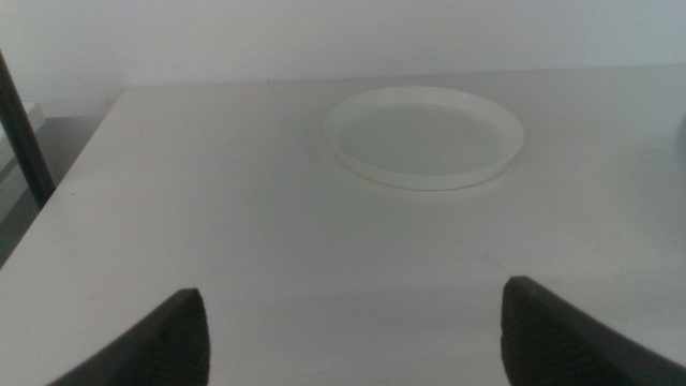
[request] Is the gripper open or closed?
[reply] The gripper is open.
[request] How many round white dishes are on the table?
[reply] There is one round white dish.
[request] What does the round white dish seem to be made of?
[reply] It seems to be made of plastic.
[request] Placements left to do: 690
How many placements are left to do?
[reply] There are 690 placements left to do.
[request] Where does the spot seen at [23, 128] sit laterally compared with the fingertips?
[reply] left by 253 millimetres
